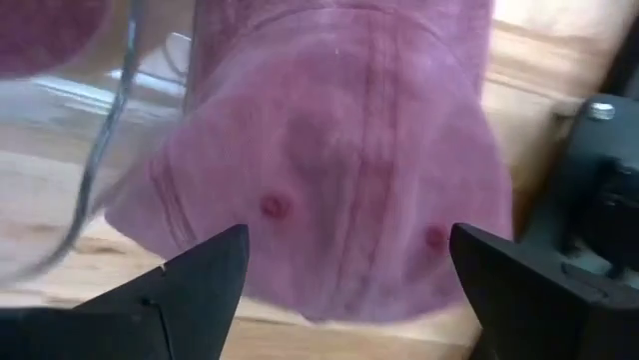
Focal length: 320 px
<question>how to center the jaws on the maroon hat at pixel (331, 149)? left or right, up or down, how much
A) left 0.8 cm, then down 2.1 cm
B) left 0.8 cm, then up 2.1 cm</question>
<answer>B) left 0.8 cm, then up 2.1 cm</answer>
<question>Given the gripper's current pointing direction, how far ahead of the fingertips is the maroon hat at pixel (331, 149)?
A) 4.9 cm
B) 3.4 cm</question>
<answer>B) 3.4 cm</answer>
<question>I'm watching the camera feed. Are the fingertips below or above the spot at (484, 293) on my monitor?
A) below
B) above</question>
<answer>B) above</answer>
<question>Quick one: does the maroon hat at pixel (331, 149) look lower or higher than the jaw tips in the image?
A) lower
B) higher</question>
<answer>B) higher</answer>
